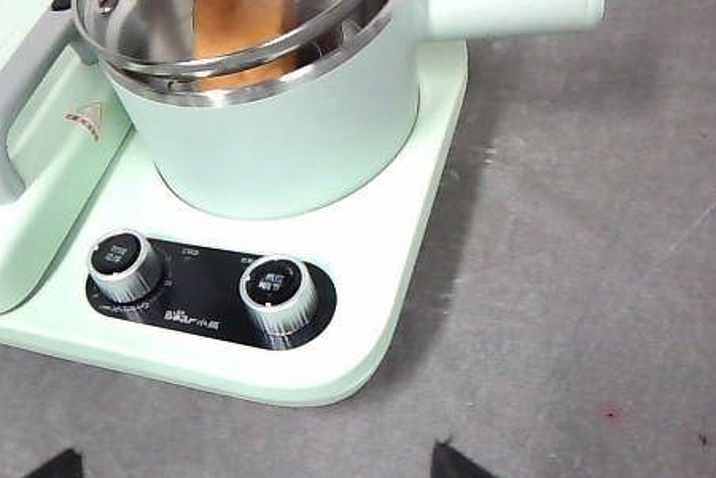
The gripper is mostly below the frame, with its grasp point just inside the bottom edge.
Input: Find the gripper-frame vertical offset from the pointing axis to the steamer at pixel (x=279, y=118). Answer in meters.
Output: Go 0.03 m up.
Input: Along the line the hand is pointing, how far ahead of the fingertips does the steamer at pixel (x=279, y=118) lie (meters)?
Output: 0.22 m.
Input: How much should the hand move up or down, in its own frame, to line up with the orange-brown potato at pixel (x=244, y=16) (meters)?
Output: The gripper should go 0.07 m up.
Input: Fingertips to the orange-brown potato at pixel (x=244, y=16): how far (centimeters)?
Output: Distance is 28 cm.
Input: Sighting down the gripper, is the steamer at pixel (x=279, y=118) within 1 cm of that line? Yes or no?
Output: no
